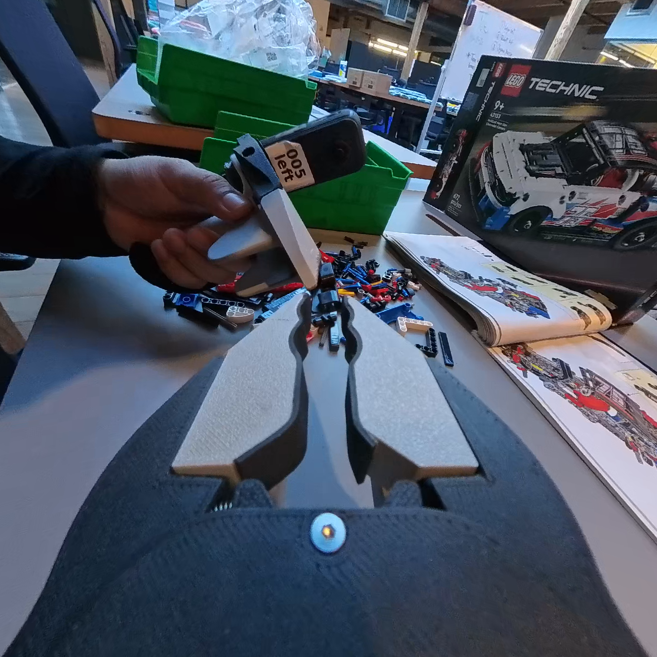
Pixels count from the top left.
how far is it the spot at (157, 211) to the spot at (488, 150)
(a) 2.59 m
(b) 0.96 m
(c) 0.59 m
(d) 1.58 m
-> c
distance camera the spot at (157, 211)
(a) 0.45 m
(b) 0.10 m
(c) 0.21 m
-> c
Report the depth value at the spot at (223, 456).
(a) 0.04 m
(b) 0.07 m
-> b
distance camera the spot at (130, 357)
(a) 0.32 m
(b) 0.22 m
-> b
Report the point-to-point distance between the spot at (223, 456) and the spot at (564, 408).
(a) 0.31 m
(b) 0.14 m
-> a
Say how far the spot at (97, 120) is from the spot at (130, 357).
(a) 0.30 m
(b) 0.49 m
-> b
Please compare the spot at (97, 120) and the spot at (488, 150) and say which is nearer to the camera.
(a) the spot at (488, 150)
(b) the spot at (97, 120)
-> b
